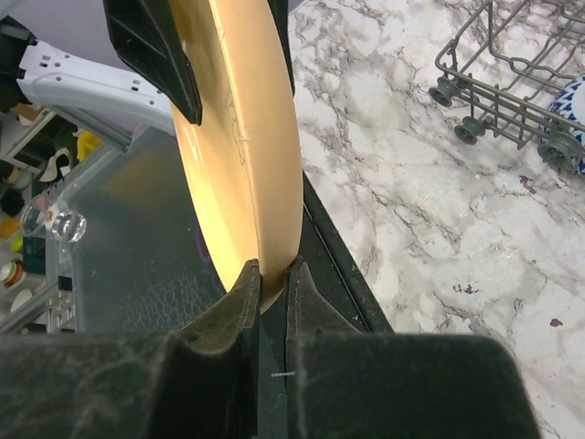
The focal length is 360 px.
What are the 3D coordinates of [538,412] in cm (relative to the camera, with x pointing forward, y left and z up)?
(2.9, -2.0, -1.6)

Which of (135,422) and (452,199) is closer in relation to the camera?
(135,422)

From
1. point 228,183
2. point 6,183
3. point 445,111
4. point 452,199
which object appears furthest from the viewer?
point 6,183

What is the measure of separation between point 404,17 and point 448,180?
0.939ft

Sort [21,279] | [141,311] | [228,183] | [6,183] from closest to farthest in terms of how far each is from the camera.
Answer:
[228,183]
[141,311]
[21,279]
[6,183]

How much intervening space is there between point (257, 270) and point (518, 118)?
417 mm

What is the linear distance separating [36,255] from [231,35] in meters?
2.402

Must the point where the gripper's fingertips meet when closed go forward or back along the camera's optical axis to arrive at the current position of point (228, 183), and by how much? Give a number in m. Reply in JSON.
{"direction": "forward", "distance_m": 0.082}

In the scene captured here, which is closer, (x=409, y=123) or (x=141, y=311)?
(x=409, y=123)

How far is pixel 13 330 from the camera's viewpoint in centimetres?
76.8

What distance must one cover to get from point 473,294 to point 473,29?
0.356 m

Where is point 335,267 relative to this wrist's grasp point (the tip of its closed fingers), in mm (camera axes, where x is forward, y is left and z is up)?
(318, -59, -39)

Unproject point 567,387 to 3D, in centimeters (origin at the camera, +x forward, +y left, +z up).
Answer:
(31.7, -24.3, -14.8)

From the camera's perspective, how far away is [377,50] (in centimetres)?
54.8

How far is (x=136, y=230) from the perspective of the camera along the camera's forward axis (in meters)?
0.686

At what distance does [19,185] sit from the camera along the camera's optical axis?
103.30 inches

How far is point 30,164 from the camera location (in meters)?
2.382

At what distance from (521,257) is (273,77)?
0.362 meters

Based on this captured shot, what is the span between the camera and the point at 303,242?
503 millimetres

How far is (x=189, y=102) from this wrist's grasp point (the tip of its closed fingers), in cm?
11.8

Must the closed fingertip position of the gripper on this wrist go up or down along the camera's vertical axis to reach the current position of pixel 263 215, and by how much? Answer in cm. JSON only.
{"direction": "up", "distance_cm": 2.2}

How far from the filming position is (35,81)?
42.6cm

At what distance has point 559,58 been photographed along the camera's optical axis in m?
0.413

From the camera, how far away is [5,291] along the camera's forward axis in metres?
2.132

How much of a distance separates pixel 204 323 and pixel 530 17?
1.826 ft

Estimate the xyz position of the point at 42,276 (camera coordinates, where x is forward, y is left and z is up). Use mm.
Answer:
(2129, 1521, -328)

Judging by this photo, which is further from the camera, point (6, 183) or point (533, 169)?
point (6, 183)
